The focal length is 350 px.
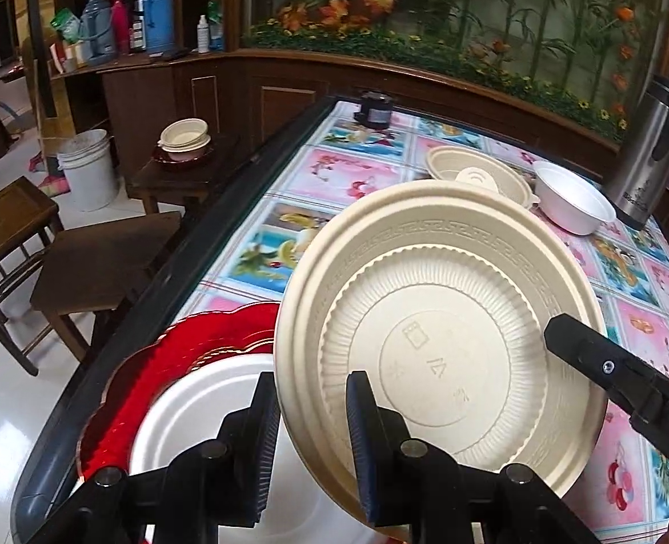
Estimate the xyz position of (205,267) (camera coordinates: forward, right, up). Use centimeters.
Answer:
(30.1, -11.5, 0.5)

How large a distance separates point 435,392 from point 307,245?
0.218 meters

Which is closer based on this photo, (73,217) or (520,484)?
(520,484)

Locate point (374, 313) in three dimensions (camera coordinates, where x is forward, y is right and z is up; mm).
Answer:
(154, 18, -18)

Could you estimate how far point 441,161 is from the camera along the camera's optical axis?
43.8cm

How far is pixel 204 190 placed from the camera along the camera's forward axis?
926 millimetres

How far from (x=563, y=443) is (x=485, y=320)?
2.80 inches

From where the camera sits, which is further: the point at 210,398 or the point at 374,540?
the point at 210,398

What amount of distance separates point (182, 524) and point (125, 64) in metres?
1.648

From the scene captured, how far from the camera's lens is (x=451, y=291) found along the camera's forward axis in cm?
16.3

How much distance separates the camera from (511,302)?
159 mm

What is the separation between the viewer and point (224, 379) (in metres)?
0.173

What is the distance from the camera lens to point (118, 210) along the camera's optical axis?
5.125 ft

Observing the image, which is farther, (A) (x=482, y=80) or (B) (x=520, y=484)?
(A) (x=482, y=80)

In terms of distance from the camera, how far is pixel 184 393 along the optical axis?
6.41 inches

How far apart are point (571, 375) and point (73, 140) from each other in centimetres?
211.3

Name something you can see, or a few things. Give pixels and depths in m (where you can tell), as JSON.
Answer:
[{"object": "red plate", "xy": [123, 395]}, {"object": "white plate", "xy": [191, 424], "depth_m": 0.159}]

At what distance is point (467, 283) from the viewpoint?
0.163 meters
